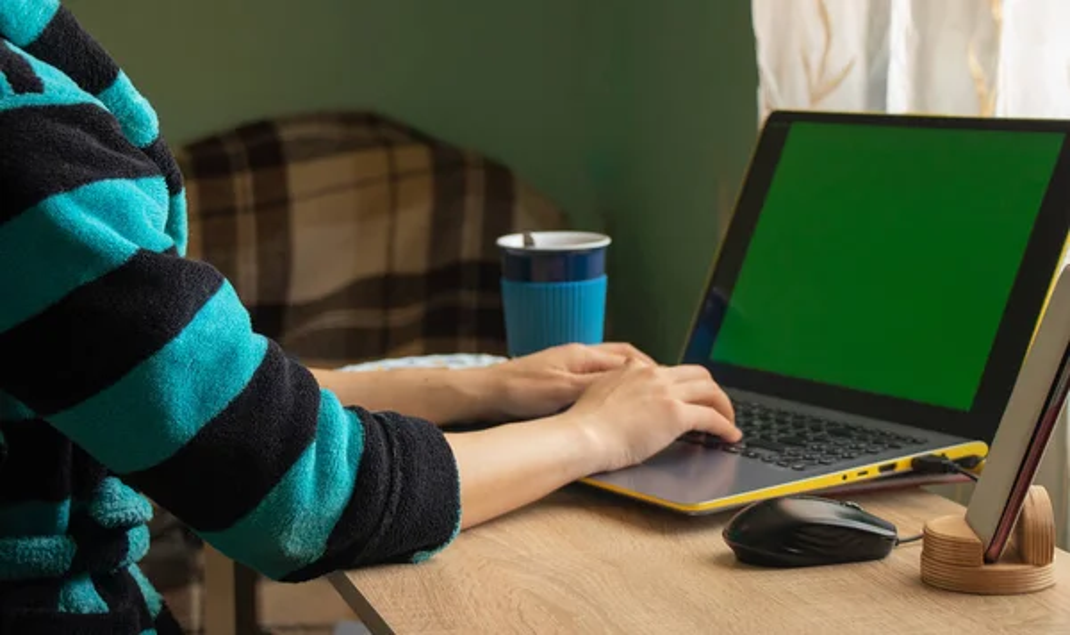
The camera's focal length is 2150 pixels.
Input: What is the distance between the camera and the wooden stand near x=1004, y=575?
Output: Roughly 51.2in
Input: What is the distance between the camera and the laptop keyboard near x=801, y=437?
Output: Roughly 60.7in
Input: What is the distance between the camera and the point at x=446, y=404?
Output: Roughly 63.4in
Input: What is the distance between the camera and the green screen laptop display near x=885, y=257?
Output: Roughly 64.0in
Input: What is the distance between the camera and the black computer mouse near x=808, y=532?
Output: Roughly 52.7in
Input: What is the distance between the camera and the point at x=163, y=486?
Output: Roughly 49.1in
